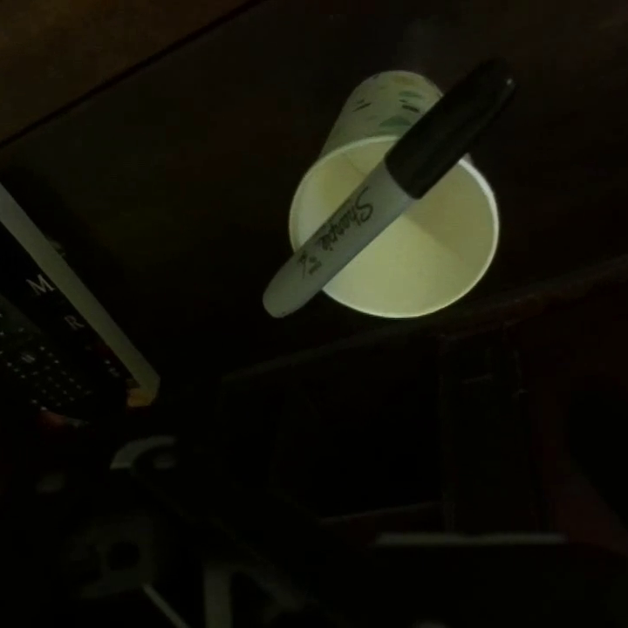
How wide must the gripper open to fit around the marker (mm)? A rough figure will do. Leave out the unit.
19
Whats the length of the marker
In mm, please. A rough figure will do. Leave out the unit.
133
What's the distance from my viewpoint to the paper cup (mm)? A rough figure will do. Leave out the unit.
289
I'd like to know the distance between the marker @ (430, 149) and the paper cup @ (422, 262). In mm, please. A rough figure will do. Leave out the unit.
75
